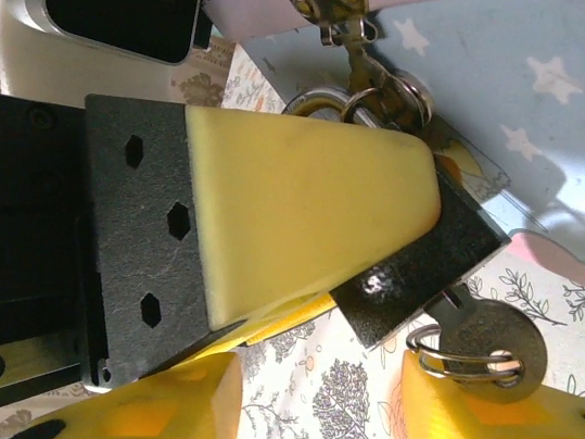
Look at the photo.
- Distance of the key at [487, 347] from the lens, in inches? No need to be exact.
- 3 in.
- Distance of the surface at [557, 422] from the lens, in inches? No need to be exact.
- 2 in.
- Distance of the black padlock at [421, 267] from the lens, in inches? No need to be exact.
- 3 in.
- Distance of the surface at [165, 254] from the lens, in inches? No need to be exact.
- 3 in.
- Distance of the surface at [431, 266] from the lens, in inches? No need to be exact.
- 3 in.
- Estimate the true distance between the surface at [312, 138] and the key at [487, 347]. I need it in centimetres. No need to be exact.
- 4 cm.
